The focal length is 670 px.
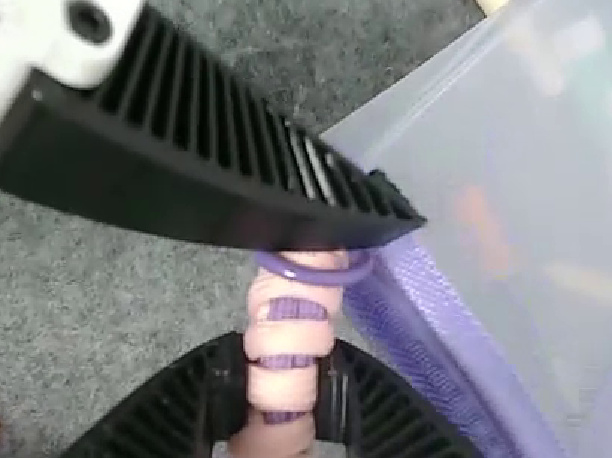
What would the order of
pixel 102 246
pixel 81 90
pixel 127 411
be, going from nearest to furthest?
pixel 81 90
pixel 127 411
pixel 102 246

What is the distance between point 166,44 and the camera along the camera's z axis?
0.306 feet

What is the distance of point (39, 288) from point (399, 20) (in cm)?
17.4

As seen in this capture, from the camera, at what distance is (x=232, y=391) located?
0.398 feet

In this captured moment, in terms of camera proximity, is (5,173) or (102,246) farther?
(102,246)

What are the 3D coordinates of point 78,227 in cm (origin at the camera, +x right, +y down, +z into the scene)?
(-8.5, 0.0, 25.7)

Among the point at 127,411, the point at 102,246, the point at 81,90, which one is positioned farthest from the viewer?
the point at 102,246

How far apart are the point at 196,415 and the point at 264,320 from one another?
0.022 metres

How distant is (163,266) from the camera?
26.1 centimetres

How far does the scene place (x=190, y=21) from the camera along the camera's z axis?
0.259m

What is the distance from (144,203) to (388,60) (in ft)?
0.650

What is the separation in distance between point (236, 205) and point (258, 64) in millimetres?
180

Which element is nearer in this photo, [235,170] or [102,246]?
[235,170]

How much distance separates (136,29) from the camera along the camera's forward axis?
9.2 cm

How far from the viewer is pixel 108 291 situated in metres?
0.259

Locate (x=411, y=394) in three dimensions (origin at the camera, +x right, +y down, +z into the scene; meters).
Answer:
(0.018, 0.028, 0.114)

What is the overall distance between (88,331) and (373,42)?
158 millimetres

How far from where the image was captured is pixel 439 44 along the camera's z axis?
0.273 meters

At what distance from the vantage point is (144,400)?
10.7cm

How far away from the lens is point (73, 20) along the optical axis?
0.261 ft

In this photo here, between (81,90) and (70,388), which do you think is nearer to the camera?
(81,90)

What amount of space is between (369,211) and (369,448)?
0.037 m

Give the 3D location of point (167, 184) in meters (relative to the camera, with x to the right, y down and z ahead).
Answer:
(-0.018, -0.006, 0.088)
